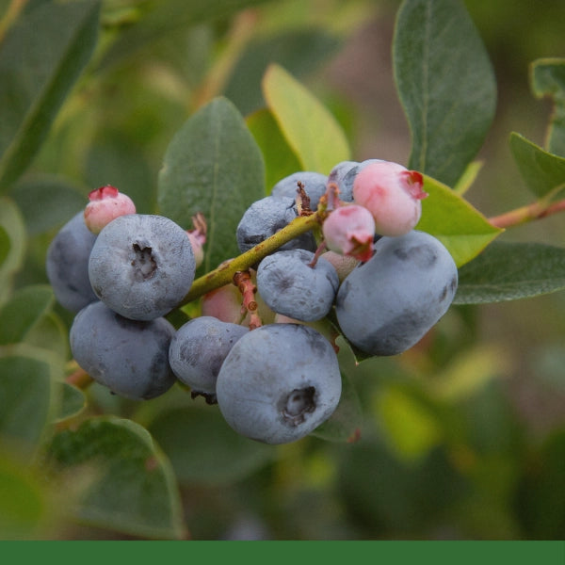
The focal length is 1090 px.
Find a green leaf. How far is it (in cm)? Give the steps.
Pixel: (213, 177)
Edges: (207, 271), (217, 98)
Span in the image = √((217 - 207)² + (271 - 98)²) = 173 px
Real span ≈ 2.7 cm
Depth = focal length × real span / span in the image = 1090 × 2.7 / 173 = 17.0 cm
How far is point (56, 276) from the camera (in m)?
0.158
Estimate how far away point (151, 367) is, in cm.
14.6
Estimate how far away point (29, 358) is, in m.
0.151
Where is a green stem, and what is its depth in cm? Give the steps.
Pixel: (250, 256)
Edges: (179, 305), (324, 213)
Span in the image = √((324 - 179)² + (305 - 213)²) = 172 px
Real span ≈ 2.2 cm
Depth = focal length × real span / span in the image = 1090 × 2.2 / 172 = 13.9 cm
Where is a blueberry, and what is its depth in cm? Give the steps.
Pixel: (396, 294)
Edges: (351, 342), (443, 245)
Span in the image = √((443 - 351)² + (342 - 245)²) = 134 px
Real span ≈ 1.6 cm
Depth = focal length × real span / span in the image = 1090 × 1.6 / 134 = 13.0 cm
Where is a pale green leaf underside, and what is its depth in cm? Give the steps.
Pixel: (455, 222)
Edges: (424, 176), (480, 250)
Span in the image = √((480 - 424)² + (250 - 176)²) = 93 px
Real span ≈ 1.3 cm
Depth = focal length × real span / span in the image = 1090 × 1.3 / 93 = 15.2 cm
